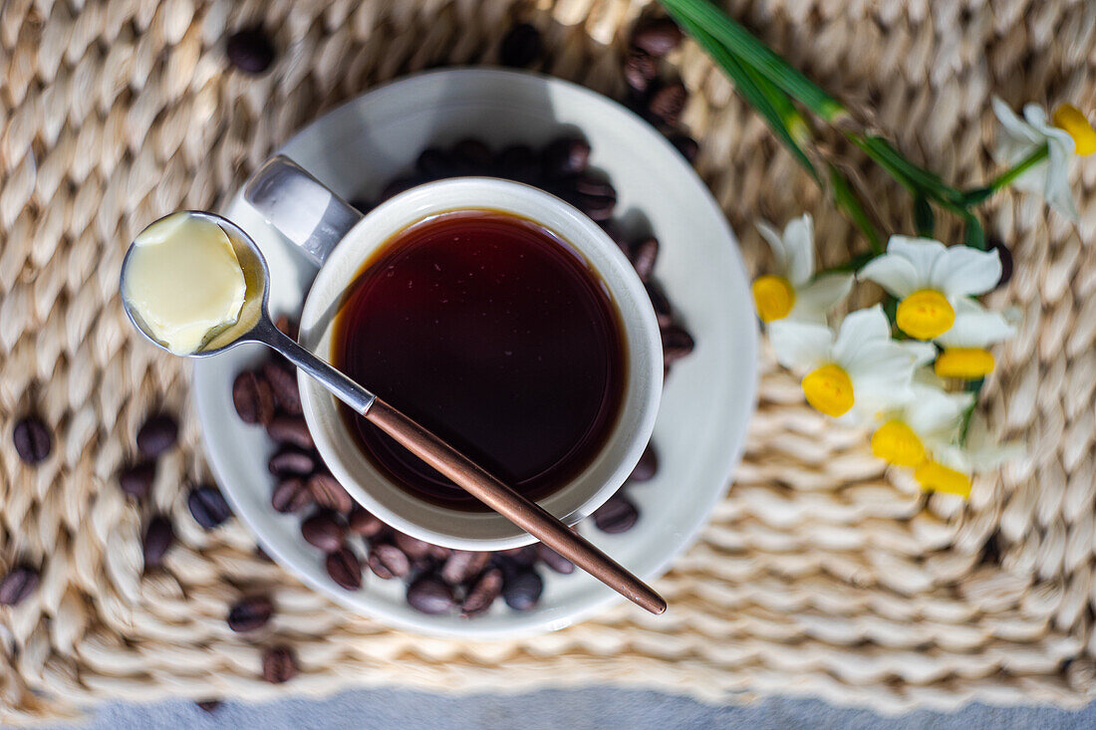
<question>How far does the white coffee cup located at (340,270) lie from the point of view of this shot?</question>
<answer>0.282 m.</answer>
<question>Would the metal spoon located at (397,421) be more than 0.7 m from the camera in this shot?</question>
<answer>No.</answer>
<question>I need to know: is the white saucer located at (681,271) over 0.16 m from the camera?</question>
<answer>Yes.</answer>
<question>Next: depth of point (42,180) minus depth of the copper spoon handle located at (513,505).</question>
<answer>0.061 m.</answer>
